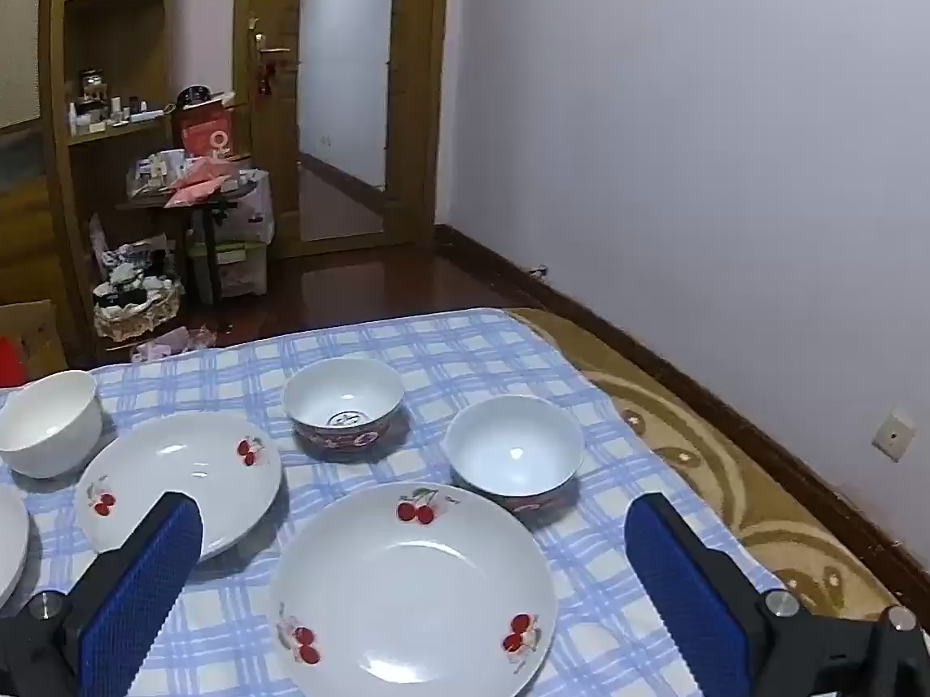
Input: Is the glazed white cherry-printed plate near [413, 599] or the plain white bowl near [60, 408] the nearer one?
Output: The glazed white cherry-printed plate, I think.
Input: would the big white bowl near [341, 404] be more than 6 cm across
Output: yep
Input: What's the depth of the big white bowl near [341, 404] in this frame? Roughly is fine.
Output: Somewhere near 20 in.
